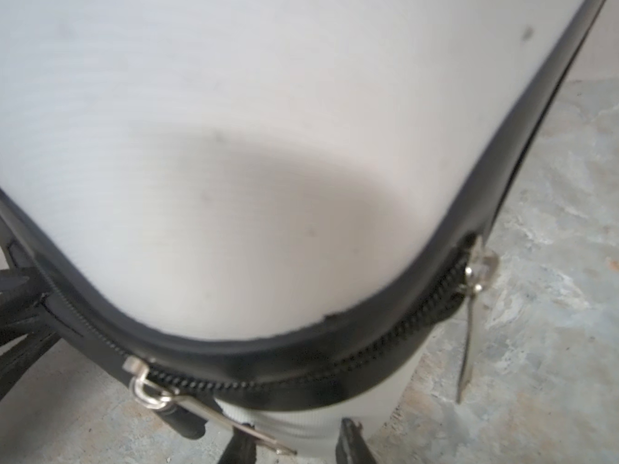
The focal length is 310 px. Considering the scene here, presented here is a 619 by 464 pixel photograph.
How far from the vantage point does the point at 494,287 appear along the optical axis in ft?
0.669

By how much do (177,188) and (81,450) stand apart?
190 millimetres

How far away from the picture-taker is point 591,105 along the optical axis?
36.3cm

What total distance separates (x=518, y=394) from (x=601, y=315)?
0.073m

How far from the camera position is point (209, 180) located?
44 mm

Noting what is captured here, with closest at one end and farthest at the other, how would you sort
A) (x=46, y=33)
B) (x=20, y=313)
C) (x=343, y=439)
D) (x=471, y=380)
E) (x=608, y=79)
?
(x=46, y=33)
(x=343, y=439)
(x=20, y=313)
(x=471, y=380)
(x=608, y=79)

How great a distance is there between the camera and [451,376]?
6.47 inches

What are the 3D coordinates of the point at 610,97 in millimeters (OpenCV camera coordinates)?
(318, -131, 369)

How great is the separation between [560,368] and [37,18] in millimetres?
225

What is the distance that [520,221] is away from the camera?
9.65 inches

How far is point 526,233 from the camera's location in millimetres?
236

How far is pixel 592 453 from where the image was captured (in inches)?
5.33

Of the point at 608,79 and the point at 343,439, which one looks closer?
the point at 343,439

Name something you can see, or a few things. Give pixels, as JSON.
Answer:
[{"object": "black zipper band", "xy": [293, 362]}]

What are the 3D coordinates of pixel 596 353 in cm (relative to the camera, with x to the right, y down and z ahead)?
(14.9, 6.0, 16.7)

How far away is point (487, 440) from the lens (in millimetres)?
141

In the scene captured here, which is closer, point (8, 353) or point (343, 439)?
point (343, 439)

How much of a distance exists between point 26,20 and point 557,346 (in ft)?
0.757
